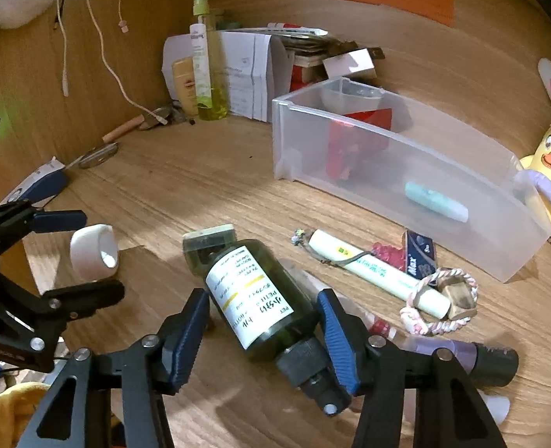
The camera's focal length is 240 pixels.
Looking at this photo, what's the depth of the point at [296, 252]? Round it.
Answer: About 7 in from the camera.
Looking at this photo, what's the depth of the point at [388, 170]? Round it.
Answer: About 6 in from the camera.
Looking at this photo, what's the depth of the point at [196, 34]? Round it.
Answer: About 10 in from the camera.
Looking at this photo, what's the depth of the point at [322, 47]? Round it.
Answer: About 11 in from the camera.
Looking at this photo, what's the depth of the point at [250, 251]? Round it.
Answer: About 4 in from the camera.
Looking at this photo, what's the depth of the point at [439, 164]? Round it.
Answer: About 5 in from the camera.
